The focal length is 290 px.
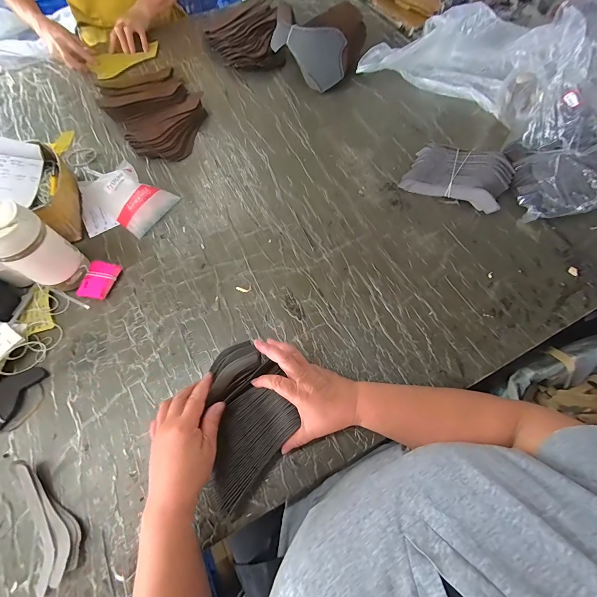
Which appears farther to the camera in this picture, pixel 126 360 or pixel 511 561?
pixel 126 360

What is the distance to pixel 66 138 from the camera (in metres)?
0.683

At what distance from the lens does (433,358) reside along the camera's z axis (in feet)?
1.458

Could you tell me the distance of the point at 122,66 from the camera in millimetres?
800

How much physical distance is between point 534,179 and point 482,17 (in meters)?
0.439

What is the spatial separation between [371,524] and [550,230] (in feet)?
1.864

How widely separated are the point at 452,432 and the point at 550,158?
49.2 centimetres

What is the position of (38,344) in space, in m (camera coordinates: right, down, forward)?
(-0.427, 0.075, 0.475)

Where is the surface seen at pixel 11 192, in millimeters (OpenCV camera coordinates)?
(-511, -189, 516)

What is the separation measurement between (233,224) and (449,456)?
49.9 centimetres

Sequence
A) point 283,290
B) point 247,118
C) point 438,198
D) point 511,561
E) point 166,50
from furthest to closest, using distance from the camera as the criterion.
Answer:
point 166,50 → point 247,118 → point 438,198 → point 283,290 → point 511,561

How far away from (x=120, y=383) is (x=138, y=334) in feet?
0.265

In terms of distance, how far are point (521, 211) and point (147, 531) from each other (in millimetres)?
738

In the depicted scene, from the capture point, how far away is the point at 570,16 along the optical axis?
533 millimetres

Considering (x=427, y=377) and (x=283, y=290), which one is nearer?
(x=427, y=377)

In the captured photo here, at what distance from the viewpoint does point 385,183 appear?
1.966 feet

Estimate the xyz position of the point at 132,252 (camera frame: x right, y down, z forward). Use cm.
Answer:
(-31.6, -8.7, 55.0)

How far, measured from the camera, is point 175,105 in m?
0.683

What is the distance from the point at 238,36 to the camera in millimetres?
765

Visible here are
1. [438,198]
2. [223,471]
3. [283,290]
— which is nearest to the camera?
[223,471]

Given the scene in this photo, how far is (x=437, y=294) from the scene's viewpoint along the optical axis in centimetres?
48.8

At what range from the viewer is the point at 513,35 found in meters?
0.680
